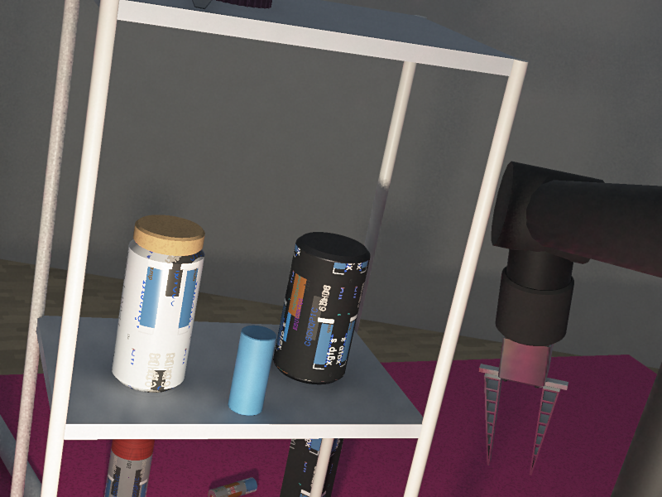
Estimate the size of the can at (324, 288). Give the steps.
Real size ≈ 13.4 cm
Endpoints: (306, 383), (336, 233)
Size in the image = sqrt((336 - 306)^2 + (383 - 233)^2) = 153 px
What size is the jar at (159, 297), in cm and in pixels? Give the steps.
Real size ≈ 14.2 cm
Endpoints: (146, 392), (171, 216)
Size in the image = sqrt((171 - 146)^2 + (392 - 216)^2) = 178 px
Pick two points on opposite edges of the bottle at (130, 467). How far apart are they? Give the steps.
Real size ≈ 4.7 cm
Endpoints: (108, 464), (149, 470)
Size in the image = sqrt((149 - 108)^2 + (470 - 464)^2) = 41 px
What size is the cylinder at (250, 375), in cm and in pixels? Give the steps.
Real size ≈ 7.2 cm
Endpoints: (244, 414), (260, 326)
Size in the image = sqrt((260 - 244)^2 + (414 - 326)^2) = 89 px
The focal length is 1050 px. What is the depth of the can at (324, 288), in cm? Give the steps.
Distance = focal length * real size / size in the image = 1050 * 13.4 / 153 = 92.0 cm
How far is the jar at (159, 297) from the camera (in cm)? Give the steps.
Distance = focal length * real size / size in the image = 1050 * 14.2 / 178 = 83.8 cm
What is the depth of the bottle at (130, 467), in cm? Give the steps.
Distance = focal length * real size / size in the image = 1050 * 4.7 / 41 = 120.4 cm
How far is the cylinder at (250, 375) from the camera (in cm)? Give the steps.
Distance = focal length * real size / size in the image = 1050 * 7.2 / 89 = 84.9 cm
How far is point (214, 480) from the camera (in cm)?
135.1
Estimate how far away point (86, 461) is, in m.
1.33
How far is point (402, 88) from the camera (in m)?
0.98
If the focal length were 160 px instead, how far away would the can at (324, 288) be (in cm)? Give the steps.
Distance = focal length * real size / size in the image = 160 * 13.4 / 153 = 14.0 cm
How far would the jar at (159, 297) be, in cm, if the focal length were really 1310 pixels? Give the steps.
Distance = focal length * real size / size in the image = 1310 * 14.2 / 178 = 104.5 cm
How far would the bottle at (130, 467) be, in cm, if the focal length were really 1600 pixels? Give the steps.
Distance = focal length * real size / size in the image = 1600 * 4.7 / 41 = 183.4 cm
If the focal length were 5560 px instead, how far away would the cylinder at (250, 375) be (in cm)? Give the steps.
Distance = focal length * real size / size in the image = 5560 * 7.2 / 89 = 449.8 cm
